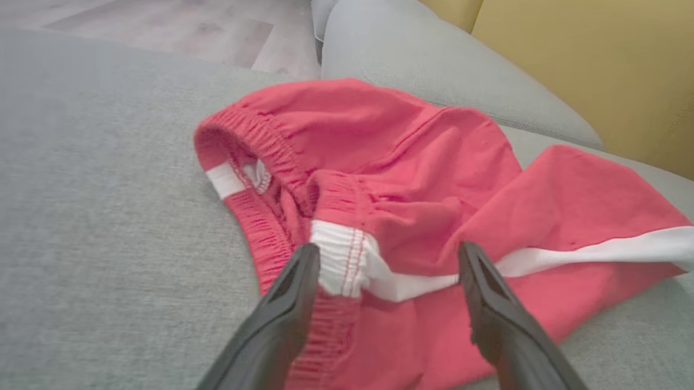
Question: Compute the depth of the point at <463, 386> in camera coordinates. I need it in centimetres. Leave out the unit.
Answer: 13.6

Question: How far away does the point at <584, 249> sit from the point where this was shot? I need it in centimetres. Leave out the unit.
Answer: 19.0

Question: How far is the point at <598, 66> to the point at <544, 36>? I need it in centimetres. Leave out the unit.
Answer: 28.2

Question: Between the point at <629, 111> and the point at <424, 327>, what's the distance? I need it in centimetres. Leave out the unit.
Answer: 82.7

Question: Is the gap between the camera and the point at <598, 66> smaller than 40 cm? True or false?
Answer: false

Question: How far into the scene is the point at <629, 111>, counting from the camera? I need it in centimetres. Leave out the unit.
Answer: 69.4

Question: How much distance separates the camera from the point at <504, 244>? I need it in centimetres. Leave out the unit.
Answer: 17.5

